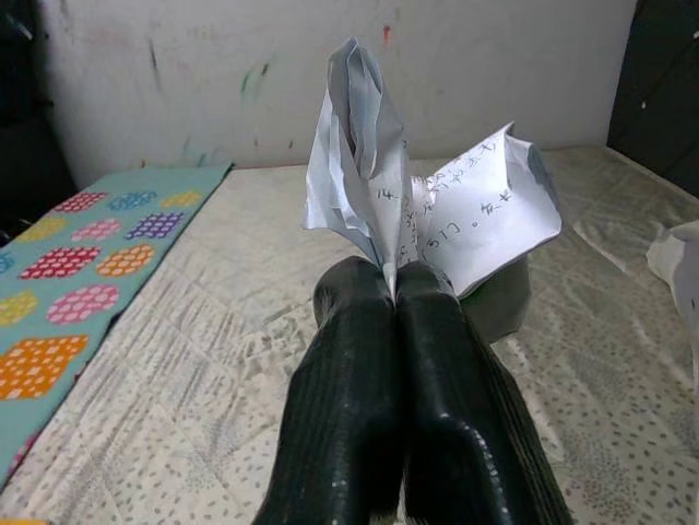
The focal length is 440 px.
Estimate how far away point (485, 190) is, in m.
0.127
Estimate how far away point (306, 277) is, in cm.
87.5
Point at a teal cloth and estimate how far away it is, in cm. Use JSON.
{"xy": [142, 201], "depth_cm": 125.4}
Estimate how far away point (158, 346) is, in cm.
73.0
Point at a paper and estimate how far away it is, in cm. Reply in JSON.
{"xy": [470, 218], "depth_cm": 12.6}
